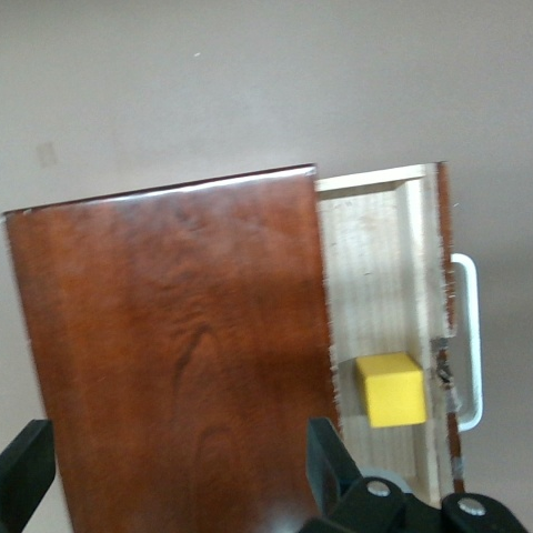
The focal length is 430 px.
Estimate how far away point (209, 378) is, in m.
0.36
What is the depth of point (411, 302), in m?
0.38
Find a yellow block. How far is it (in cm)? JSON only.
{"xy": [391, 388], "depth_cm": 37.4}
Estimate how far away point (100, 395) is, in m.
0.37
